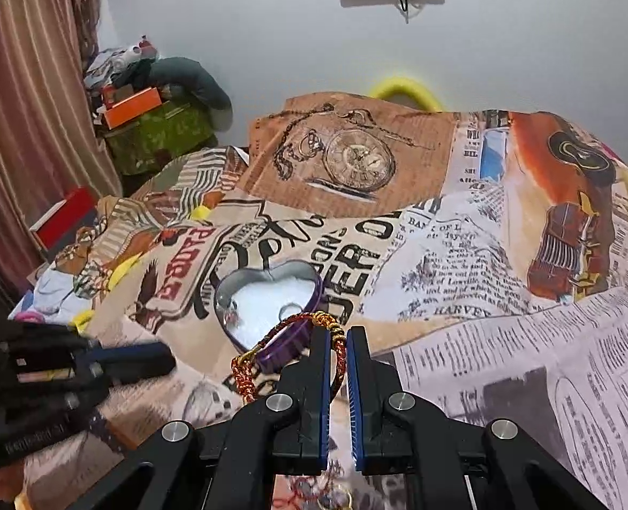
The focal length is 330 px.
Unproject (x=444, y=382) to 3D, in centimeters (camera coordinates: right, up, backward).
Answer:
(8.5, -8.4, -19.5)

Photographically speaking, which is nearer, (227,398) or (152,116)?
(227,398)

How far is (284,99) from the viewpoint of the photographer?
4.880 feet

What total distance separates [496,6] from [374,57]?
0.560 meters

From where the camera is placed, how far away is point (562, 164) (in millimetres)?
442

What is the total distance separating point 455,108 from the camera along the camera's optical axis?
3.899 ft

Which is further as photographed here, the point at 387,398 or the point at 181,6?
the point at 181,6

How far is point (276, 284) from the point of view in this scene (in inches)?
12.30

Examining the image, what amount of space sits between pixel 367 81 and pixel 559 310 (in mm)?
1308

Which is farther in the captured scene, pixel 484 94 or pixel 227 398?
pixel 484 94

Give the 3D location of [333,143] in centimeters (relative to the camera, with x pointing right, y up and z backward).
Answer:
(3.4, 20.2, -57.5)

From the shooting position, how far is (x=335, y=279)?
324 mm

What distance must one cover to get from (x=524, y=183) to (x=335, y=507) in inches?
20.41

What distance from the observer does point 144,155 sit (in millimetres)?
1454

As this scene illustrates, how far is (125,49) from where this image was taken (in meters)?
1.380

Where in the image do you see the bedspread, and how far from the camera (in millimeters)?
(530, 330), 220 millimeters

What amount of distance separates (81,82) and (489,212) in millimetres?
1980

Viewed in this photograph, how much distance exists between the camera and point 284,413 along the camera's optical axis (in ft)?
0.242
